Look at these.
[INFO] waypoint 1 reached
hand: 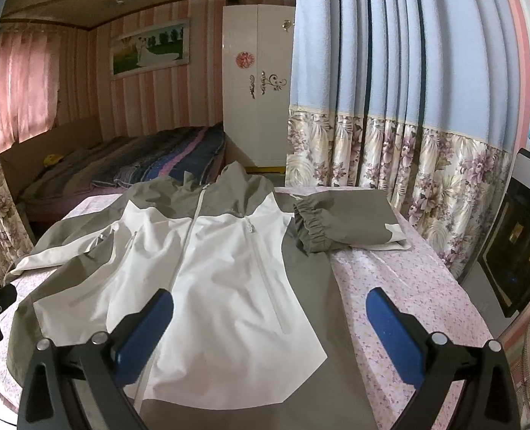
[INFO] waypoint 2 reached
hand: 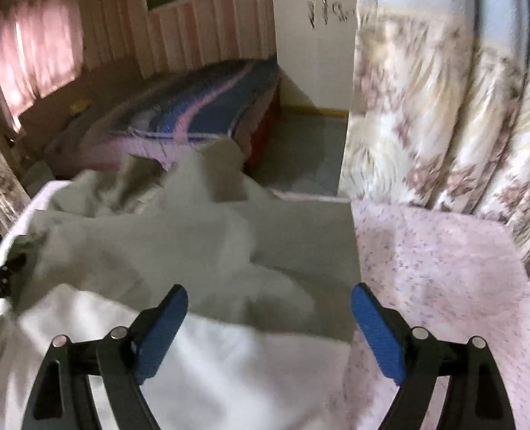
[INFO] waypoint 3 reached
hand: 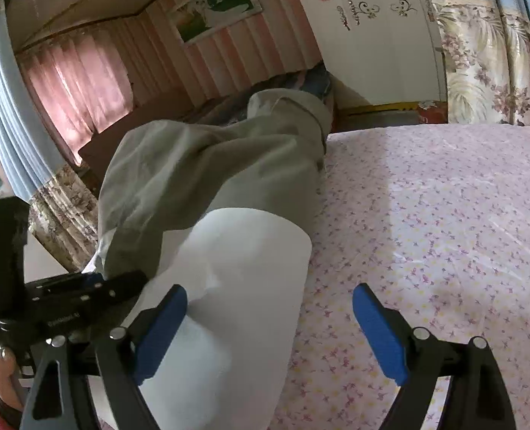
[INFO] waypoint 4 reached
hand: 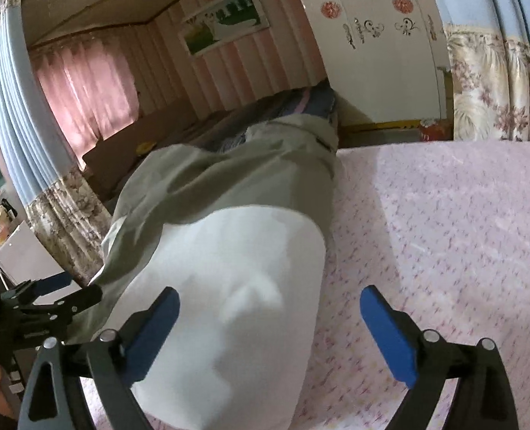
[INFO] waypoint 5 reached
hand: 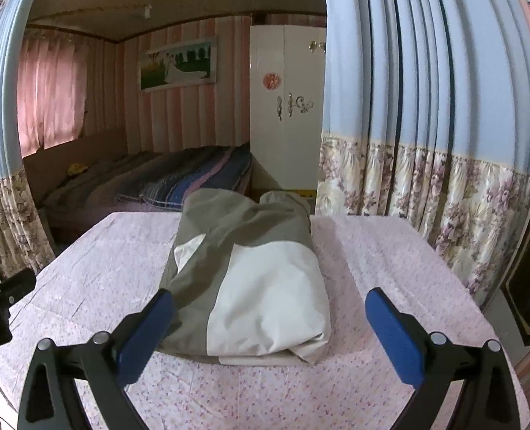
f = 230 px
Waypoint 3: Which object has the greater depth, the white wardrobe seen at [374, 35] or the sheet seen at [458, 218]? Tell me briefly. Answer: The more distant is the white wardrobe.
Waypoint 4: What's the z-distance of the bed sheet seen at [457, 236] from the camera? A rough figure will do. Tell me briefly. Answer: About 185 millimetres from the camera.
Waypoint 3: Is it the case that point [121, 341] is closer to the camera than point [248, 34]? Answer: Yes.
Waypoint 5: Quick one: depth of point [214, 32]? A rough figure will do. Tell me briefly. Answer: Maybe 2508 millimetres.
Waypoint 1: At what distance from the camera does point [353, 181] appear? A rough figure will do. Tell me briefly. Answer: It's 731 millimetres away.
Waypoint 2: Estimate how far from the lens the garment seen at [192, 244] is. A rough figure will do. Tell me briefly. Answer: It's 183 millimetres away.
